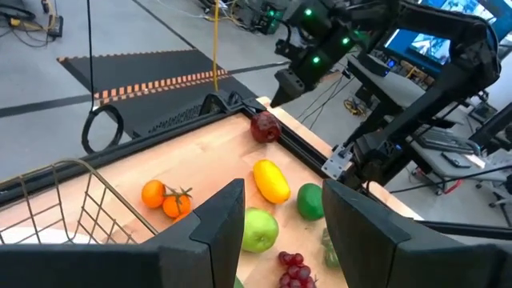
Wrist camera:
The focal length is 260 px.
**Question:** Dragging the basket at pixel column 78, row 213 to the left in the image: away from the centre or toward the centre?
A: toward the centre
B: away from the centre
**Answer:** B: away from the centre

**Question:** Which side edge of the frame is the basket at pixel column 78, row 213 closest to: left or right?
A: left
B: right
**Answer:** A: left

